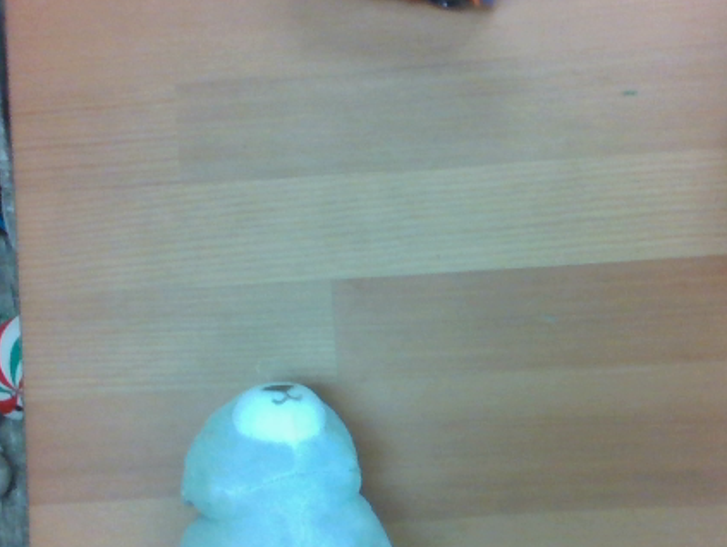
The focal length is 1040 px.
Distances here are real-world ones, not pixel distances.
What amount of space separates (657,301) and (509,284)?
0.07m

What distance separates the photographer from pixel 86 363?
498 mm

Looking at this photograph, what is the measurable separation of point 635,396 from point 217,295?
0.20 m

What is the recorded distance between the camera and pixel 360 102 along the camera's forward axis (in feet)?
1.64

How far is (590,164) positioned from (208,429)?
21.5cm

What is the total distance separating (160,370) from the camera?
496 millimetres

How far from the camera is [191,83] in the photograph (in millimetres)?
504

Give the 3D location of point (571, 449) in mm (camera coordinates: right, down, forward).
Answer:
(97, 82, 483)

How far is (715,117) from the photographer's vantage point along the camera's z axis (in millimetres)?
492

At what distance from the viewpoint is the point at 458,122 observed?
1.630 feet

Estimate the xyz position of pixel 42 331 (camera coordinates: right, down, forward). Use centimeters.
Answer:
(-15.3, 2.8, 50.0)

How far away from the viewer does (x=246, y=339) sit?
0.49 meters

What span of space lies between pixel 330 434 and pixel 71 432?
5.56 inches

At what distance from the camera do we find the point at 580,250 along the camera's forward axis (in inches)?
19.29

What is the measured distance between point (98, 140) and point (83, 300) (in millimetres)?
77

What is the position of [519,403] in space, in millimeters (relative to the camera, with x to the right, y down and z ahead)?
(73, 61, 486)

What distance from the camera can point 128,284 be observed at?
0.50 metres

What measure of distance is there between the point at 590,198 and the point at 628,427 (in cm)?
10.9
